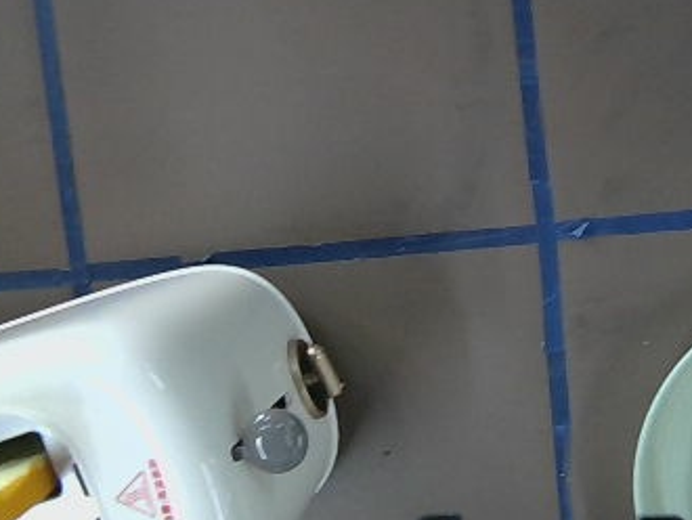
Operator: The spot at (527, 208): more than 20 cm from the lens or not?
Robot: Yes.
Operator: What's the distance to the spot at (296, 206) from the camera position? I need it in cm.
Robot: Roughly 51.1 cm.
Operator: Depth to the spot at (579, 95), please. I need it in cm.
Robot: Roughly 47.6 cm.
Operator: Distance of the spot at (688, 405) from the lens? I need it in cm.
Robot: Roughly 47.6 cm.
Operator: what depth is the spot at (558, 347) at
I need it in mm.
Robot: Roughly 496 mm.
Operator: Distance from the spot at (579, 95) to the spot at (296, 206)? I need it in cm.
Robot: Roughly 15.6 cm.
